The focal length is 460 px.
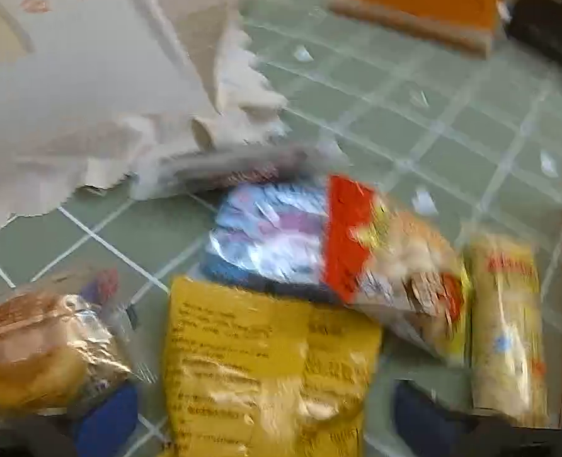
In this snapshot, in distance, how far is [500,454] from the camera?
6.8cm

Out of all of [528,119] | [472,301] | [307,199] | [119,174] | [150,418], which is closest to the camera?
[150,418]

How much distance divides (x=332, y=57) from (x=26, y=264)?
0.840ft

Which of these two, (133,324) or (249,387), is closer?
(249,387)

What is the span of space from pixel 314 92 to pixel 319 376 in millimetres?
209

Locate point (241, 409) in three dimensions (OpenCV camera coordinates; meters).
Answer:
(-0.012, 0.055, 0.137)

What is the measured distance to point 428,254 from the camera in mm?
181

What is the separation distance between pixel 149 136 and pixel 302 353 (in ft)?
0.522

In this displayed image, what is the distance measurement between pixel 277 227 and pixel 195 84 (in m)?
0.115

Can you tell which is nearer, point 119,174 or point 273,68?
point 119,174

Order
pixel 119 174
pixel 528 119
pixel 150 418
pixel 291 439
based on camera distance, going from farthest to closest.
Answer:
1. pixel 528 119
2. pixel 119 174
3. pixel 150 418
4. pixel 291 439

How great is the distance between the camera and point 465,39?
364 millimetres

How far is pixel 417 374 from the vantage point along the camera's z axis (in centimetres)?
17.3

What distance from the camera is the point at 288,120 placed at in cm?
28.3

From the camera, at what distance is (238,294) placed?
0.557 feet

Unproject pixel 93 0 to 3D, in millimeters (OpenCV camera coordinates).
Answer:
(-104, -132, 231)

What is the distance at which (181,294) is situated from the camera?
16.9 centimetres

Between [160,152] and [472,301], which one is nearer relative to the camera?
[472,301]

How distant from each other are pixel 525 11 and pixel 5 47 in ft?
1.440

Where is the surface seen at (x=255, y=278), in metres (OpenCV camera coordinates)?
(-0.010, 0.019, 0.184)

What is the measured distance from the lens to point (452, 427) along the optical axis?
0.282ft

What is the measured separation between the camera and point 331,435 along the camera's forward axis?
139 millimetres

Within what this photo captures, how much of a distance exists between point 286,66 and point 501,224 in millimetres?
188
